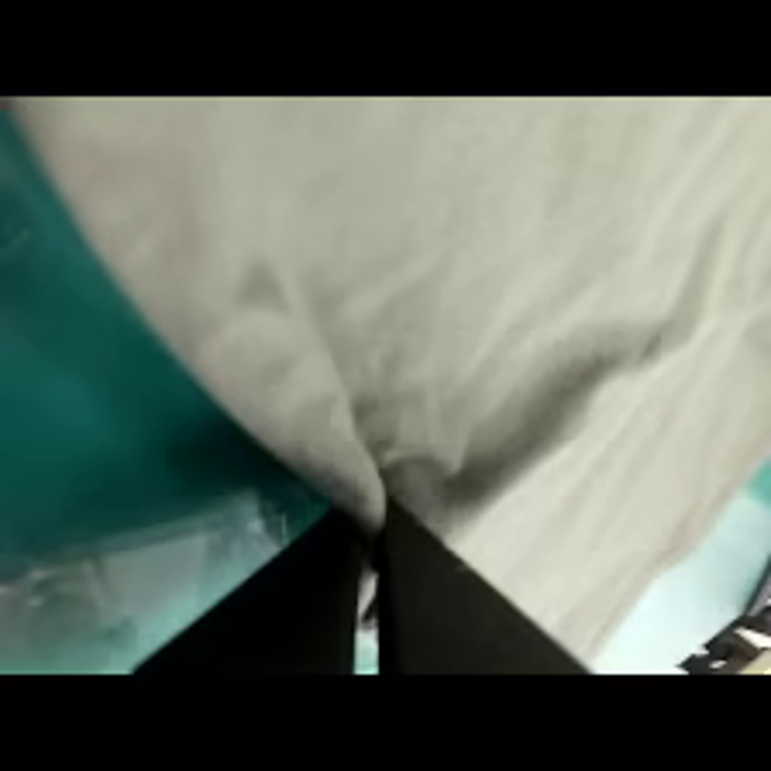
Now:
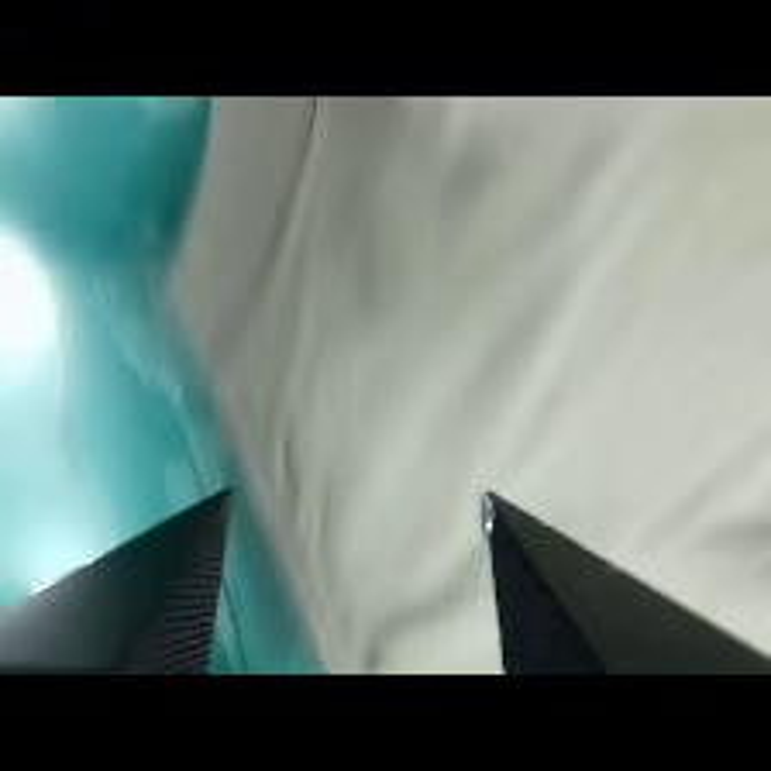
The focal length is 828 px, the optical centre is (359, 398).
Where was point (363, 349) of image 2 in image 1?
out of view
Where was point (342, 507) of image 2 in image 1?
out of view
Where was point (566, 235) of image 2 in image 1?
out of view
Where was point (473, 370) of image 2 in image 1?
out of view
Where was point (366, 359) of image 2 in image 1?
out of view
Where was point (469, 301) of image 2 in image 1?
out of view
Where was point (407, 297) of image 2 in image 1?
out of view
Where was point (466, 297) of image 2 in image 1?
out of view
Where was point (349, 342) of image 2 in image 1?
out of view
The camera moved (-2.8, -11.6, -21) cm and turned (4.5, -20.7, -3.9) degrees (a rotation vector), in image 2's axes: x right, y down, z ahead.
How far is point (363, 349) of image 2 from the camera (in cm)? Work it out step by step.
In image 1: out of view, so can't triangulate
Estimated depth ~ 27.5 cm
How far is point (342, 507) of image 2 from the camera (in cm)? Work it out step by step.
In image 1: out of view, so can't triangulate
Estimated depth ~ 30.4 cm
